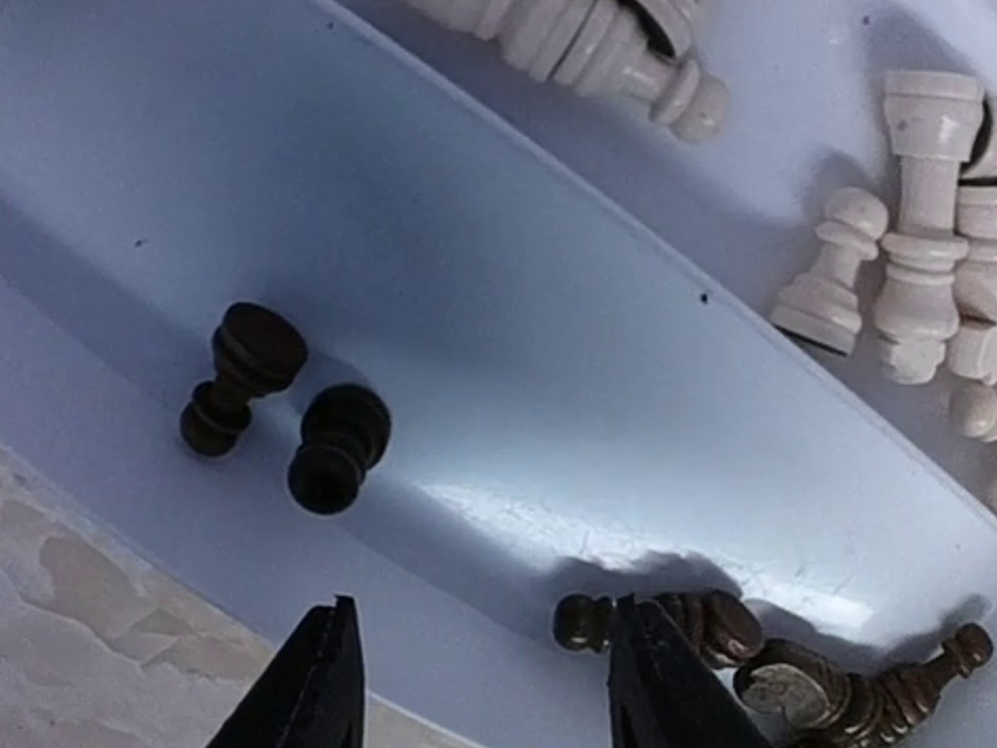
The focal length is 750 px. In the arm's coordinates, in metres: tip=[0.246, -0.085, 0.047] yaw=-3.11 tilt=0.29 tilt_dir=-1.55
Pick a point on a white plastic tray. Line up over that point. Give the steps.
White plastic tray: pixel (123, 108)
Going straight down, the gripper lands at: (482, 504)
Error right in the image ≈ -0.063 m
Error up in the image ≈ 0.075 m
Image right, in the arm's axes = (cos(yaw), sin(yaw)) = (cos(-3.11), sin(-3.11)) = (-1.000, -0.032)
Image up, in the arm's axes = (-sin(yaw), cos(yaw)) = (0.032, -1.000)
Move = error right · image right + error up · image up = -0.063 · (-1.000, -0.032) + 0.075 · (0.032, -1.000) = (0.065, -0.073) m
New position = tip + move = (0.246, -0.085) + (0.065, -0.073) = (0.311, -0.158) m
Length of the move = √(0.065² + (-0.073)²) = 0.098 m
Lined up already (within 0.02 m)? 0.098 ≥ 0.02, so no
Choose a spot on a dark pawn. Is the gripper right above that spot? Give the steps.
Dark pawn: pixel (258, 349)
Going straight down, the gripper lands at: (482, 504)
Error right in the image ≈ -0.036 m
Error up in the image ≈ 0.034 m
Image right, in the arm's axes = (cos(yaw), sin(yaw)) = (cos(-3.11), sin(-3.11)) = (-1.000, -0.032)
Image up, in the arm's axes = (-sin(yaw), cos(yaw)) = (0.032, -1.000)
Move = error right · image right + error up · image up = -0.036 · (-1.000, -0.032) + 0.034 · (0.032, -1.000) = (0.037, -0.033) m
New position = tip + move = (0.246, -0.085) + (0.037, -0.033) = (0.283, -0.118) m
Length of the move = √(0.037² + (-0.033)²) = 0.050 m
Lined up (within 0.02 m)? 0.050 ≥ 0.02, so no
